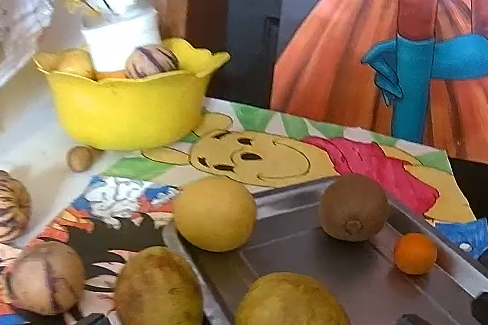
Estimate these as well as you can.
(1) Determine the physical width of the large yellow-green fruit @ [214, 213]. Measure in cm. A rough figure will do. Digits only.
Solution: 6
(2) What is the distance between the camera and the small orange @ [415, 253] (cm)? A rough figure will do. Digits only.
Solution: 31
(3) Can you see whether the brownish striped fruit @ [46, 277] or the large yellow-green fruit @ [214, 213] is farther from the camera?
Solution: large yellow-green fruit
